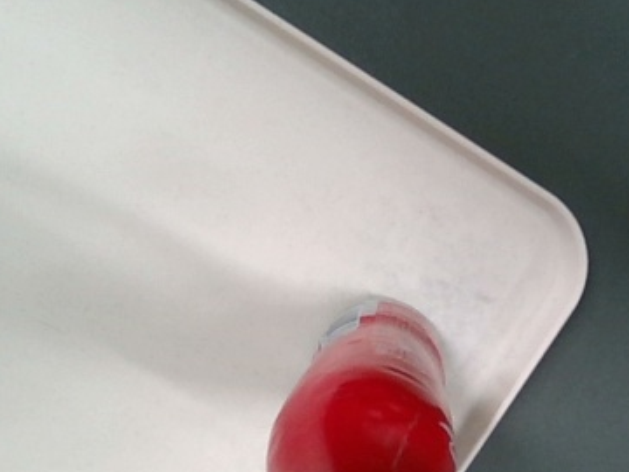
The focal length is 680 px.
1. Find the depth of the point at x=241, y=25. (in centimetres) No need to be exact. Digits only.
29
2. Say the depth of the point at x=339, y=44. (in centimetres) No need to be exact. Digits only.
29
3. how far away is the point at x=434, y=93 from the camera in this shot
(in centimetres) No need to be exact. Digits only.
28
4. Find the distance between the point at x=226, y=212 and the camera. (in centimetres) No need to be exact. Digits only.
29
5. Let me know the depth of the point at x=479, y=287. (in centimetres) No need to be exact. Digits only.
28
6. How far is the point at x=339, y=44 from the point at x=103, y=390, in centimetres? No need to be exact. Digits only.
18
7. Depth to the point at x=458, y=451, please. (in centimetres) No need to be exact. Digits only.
28
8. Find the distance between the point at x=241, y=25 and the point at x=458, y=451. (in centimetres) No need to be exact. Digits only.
20
